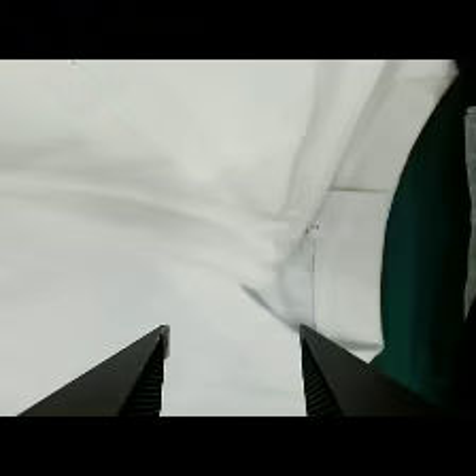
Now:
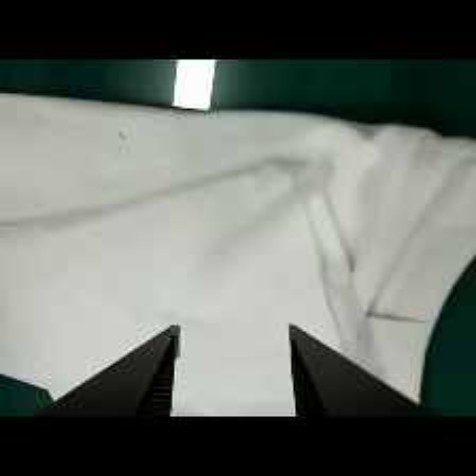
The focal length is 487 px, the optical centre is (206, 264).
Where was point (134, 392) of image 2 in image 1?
on the gripper
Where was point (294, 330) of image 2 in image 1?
on the gripper
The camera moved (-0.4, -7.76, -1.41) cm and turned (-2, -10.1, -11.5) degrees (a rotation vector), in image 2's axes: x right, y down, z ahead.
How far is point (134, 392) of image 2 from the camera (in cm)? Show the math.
Same point in image 1: it moves with the camera, so can't triangulate
Estimated depth ≈ 11.9 cm
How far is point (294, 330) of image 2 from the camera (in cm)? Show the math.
Same point in image 1: it moves with the camera, so can't triangulate
Estimated depth ≈ 16.1 cm
